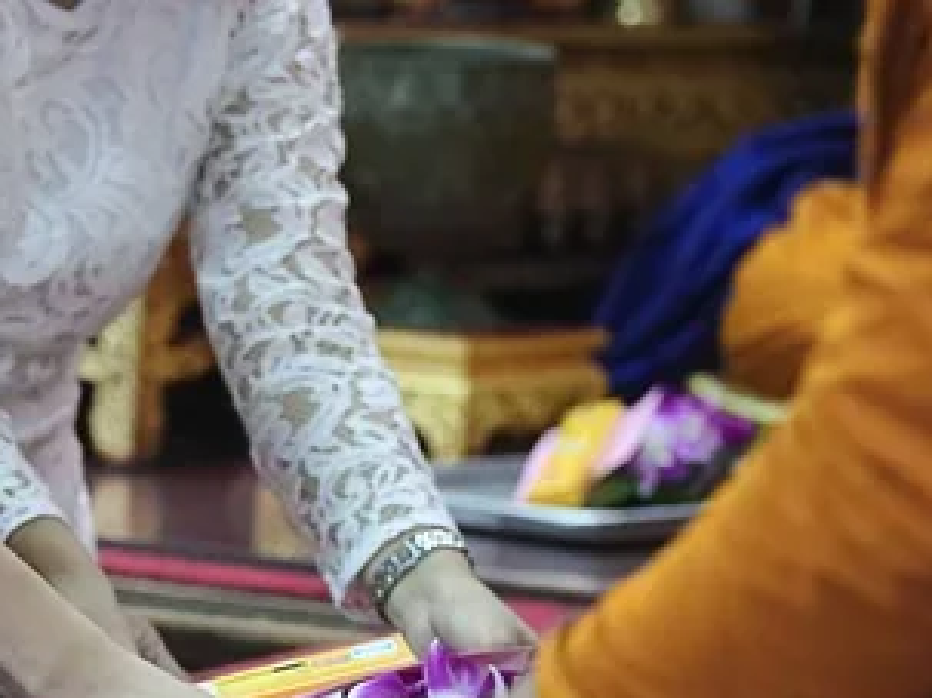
Question: how far apart the silver tray at <549, 524> and the dark blue cloth at <712, 250>
Roughly is fine.
Answer: Approximately 0.4 m

